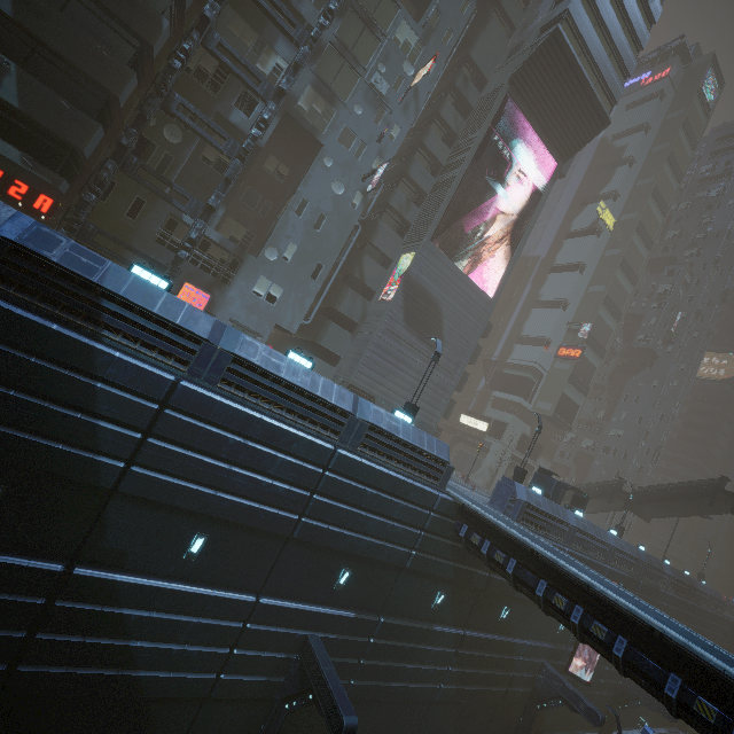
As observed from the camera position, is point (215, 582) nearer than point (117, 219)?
Yes

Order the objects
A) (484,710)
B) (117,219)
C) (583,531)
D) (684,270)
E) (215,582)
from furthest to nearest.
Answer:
(684,270), (583,531), (484,710), (117,219), (215,582)

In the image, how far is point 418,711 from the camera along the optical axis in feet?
60.5

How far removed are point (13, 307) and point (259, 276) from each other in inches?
611

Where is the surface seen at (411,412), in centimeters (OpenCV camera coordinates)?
(227, 233, 1884)

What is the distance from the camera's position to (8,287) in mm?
9250

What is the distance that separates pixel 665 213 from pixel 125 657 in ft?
243

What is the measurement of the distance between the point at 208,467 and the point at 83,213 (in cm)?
1457

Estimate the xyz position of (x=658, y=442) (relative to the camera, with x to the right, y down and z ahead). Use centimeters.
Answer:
(4561, 1174, 5734)

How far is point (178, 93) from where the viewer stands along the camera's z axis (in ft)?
66.8

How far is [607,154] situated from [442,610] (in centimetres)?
6797

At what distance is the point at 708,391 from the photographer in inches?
2867

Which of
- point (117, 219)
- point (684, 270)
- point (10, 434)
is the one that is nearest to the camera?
point (10, 434)

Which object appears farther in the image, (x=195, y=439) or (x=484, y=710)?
(x=484, y=710)

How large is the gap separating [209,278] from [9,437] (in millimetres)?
14968

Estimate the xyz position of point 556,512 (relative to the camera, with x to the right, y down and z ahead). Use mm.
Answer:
(11790, 9012, 22797)

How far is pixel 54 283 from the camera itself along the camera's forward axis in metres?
9.84

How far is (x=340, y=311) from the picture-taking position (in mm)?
28516

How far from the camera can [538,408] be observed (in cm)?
4906

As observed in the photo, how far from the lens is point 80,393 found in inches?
389

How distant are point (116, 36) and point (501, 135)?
48.1 m

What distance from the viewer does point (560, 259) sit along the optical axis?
5416 centimetres

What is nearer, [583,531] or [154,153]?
[154,153]
